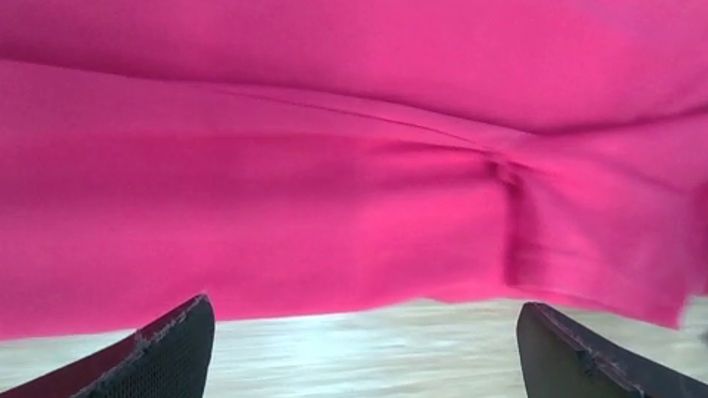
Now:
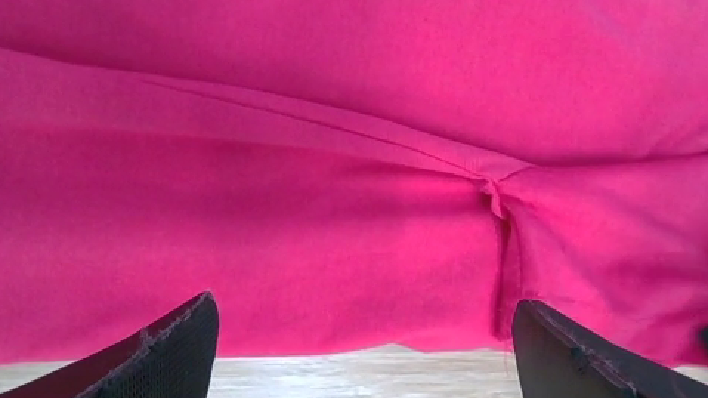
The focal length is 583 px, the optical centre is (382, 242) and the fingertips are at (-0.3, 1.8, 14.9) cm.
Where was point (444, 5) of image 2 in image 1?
[446, 1]
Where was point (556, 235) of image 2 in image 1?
[559, 195]
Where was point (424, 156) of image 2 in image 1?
[435, 133]
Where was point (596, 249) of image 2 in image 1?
[595, 205]
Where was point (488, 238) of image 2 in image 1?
[498, 201]
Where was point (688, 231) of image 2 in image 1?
[675, 184]
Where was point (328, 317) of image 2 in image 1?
[354, 279]
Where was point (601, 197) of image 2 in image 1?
[598, 159]
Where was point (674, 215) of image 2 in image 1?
[663, 170]
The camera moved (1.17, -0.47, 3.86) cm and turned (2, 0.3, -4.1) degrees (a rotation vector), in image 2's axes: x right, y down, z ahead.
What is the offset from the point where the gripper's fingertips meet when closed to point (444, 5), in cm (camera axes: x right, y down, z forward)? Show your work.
Same point in image 1: (446, 1)
Lens distortion: small
Corrected for the turn = (446, 1) rotated by (-2, -0.3, 4.1) degrees = (458, 30)
Disparity in y = 30 - 5 = 25 px
Pixels from centre = 30 - 242 = -212 px
Depth = (focal length * move down - pixels from centre * move ahead) / disparity = (583 * (-0.47) - (-212) * 3.86) / 25 = (-274.01 - (-818.32)) / 25 = 544.31 / 25 = 21.8 cm
Right of the camera = (x - centre x) * depth / focal length = (444 - 382) * 21.8 / 583 = 2.3 cm
Down from the camera = (y - centre y) * depth / focal length = (5 - 242) * 21.8 / 583 = -8.9 cm
Offset = (right, down, depth) - fingertips = (2.3, -8.9, 21.8) - (-0.3, 1.8, 14.9) = (2.6, -10.7, 6.9) cm
Would closing now pinch that exact spot? no
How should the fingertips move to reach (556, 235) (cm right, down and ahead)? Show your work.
Same point in image 1: (559, 195)
Lens distortion: small
Corrected for the turn = (559, 195) rotated by (-2, -0.3, 4.1) degrees = (558, 228)
Disparity in y = 228 - 235 = -7 px, too small to triangulate
Estimated depth: about 26.2 cm
Right of the camera = (x - centre x) * depth / focal length = (556 - 382) * 26.2 / 583 = 7.8 cm
Down from the camera = (y - centre y) * depth / focal length = (235 - 242) * 26.2 / 583 = -0.3 cm
Offset = (right, down, depth) - fingertips = (7.8, -0.3, 26.2) - (-0.3, 1.8, 14.9) = (8.1, -2.1, 11.3) cm
Would closing now pinch that exact spot? no
